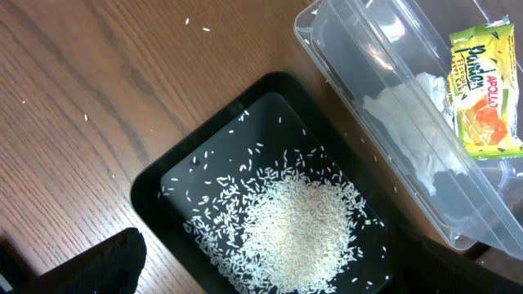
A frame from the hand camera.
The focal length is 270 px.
Fingertips: closer than 200 mm to the snack wrapper? Yes or no?
no
